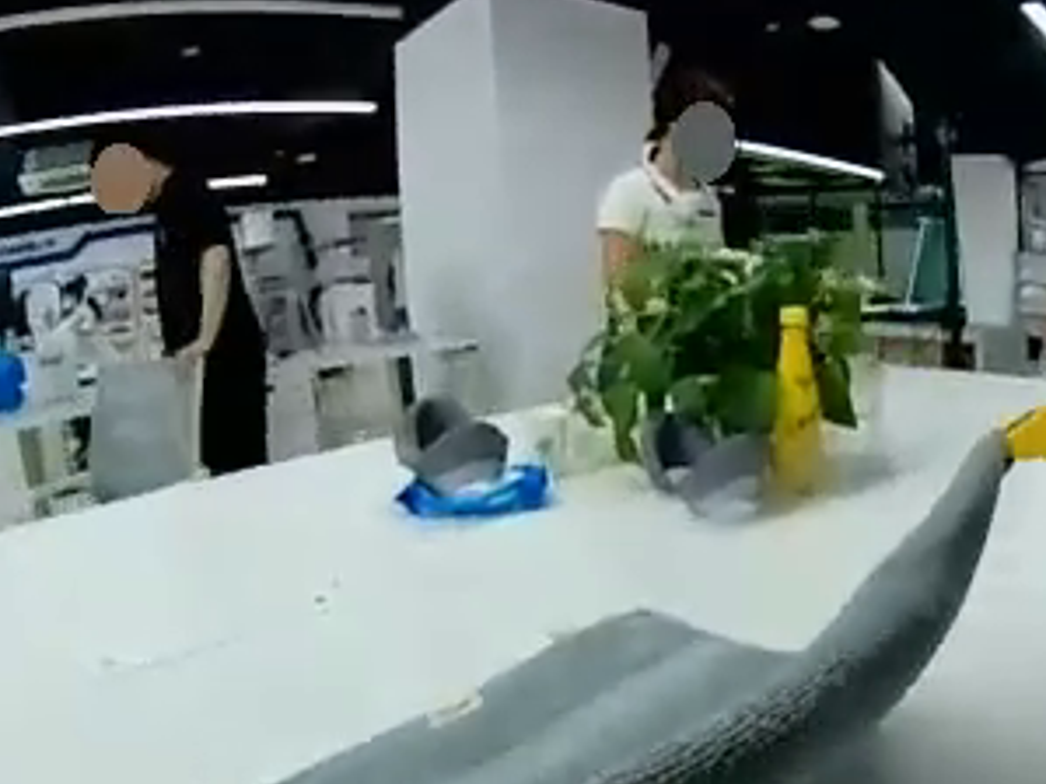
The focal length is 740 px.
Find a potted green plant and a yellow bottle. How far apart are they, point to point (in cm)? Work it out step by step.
Potted green plant: at (687, 348), depth ≈ 84.6 cm
Yellow bottle: at (795, 365), depth ≈ 81.1 cm
Difference in the image plane ≈ 12.2 cm
Depth difference = 84.6 − 81.1 = 3.5 cm
Distance = √(difference in the image plane² + depth difference²) = √(12.2² + 3.5²) = 12.7 cm
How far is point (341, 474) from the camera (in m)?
1.045
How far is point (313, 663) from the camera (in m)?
0.498
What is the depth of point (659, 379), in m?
0.863
